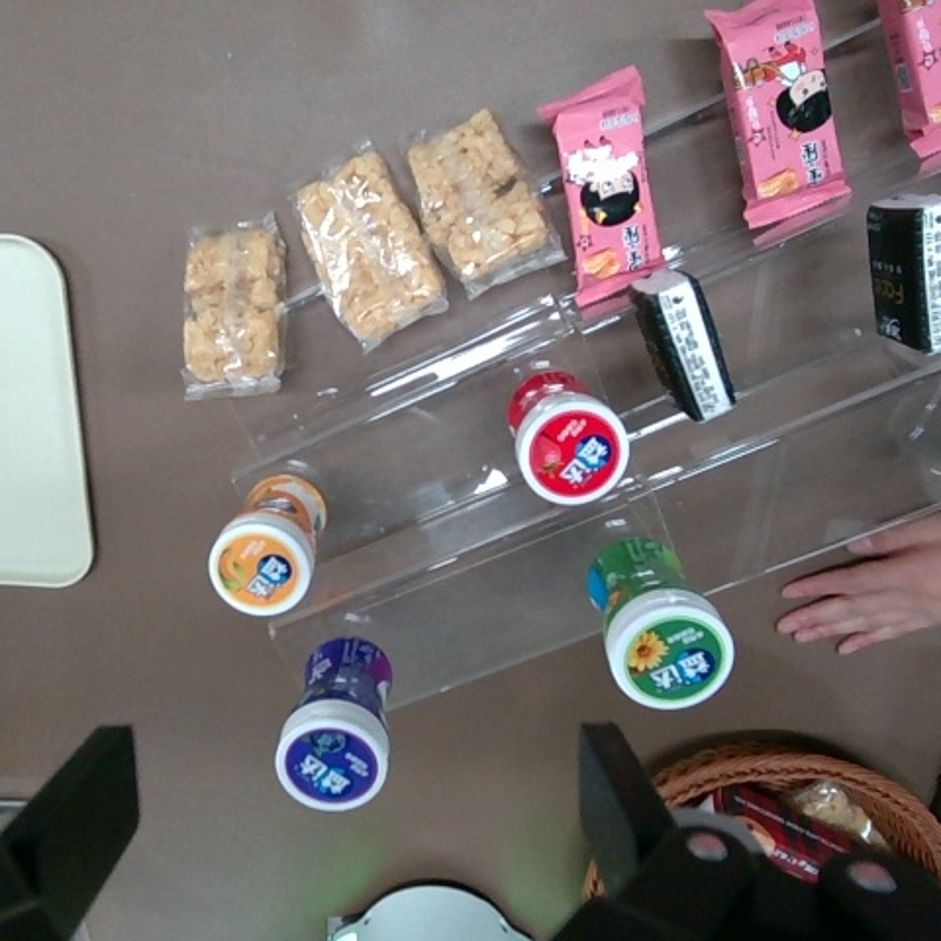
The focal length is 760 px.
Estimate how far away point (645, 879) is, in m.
0.089
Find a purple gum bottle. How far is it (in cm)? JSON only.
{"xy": [336, 730], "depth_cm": 35.7}
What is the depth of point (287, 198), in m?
0.501
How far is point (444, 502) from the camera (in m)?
0.560
